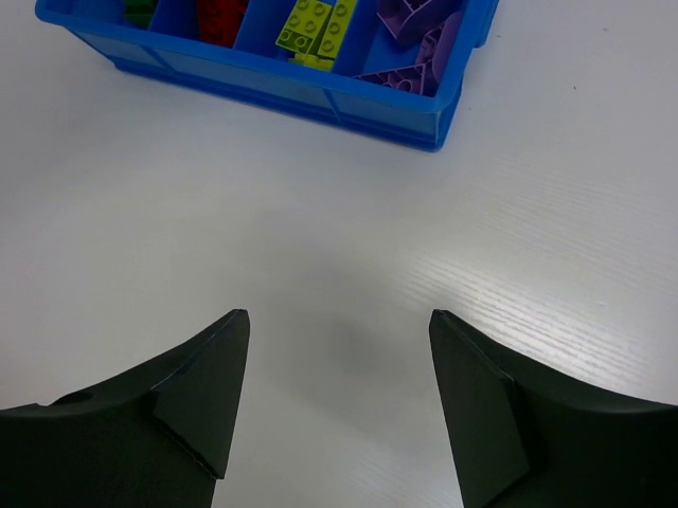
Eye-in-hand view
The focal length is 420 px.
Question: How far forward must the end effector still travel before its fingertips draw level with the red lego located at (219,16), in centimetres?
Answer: About 31.2 cm

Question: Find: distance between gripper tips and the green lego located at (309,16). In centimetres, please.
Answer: About 30.0 cm

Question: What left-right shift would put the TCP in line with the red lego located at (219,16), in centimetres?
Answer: Left by 10.4 cm

